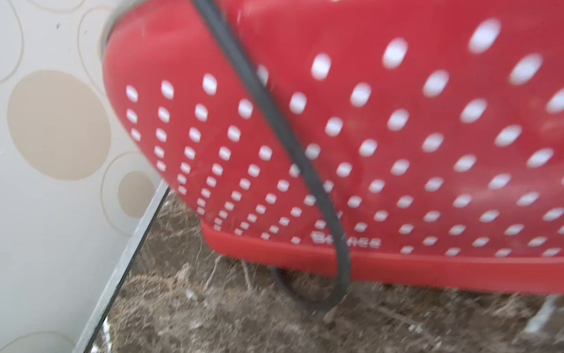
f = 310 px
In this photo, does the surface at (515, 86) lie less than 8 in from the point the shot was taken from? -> Yes.
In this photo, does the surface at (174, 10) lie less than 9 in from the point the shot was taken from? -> Yes.
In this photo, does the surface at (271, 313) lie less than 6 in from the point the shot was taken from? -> No.
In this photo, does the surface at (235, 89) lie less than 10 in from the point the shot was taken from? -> Yes.
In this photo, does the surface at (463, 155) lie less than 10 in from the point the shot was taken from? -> Yes.
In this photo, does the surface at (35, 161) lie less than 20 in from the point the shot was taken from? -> Yes.
